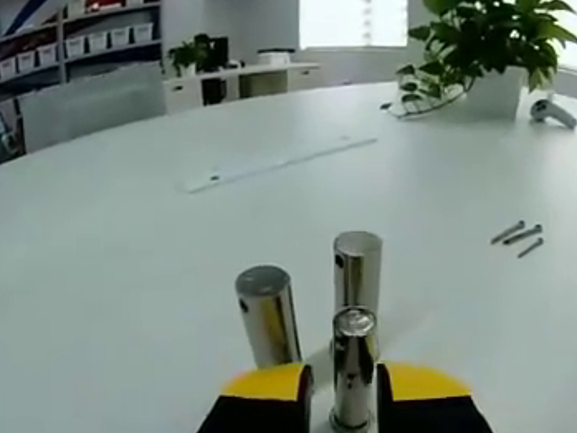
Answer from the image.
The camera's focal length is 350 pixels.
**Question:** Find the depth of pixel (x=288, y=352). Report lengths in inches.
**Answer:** Roughly 5 in.

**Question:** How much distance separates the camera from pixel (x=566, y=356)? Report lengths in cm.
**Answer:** Roughly 13 cm.

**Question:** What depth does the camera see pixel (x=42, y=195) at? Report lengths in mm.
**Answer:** Roughly 413 mm.

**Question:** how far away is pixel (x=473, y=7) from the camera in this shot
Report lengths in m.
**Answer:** Roughly 0.62 m.

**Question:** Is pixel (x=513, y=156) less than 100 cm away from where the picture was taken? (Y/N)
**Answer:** Y.

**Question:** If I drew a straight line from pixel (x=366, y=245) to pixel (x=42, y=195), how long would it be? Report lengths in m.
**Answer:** Roughly 0.48 m.

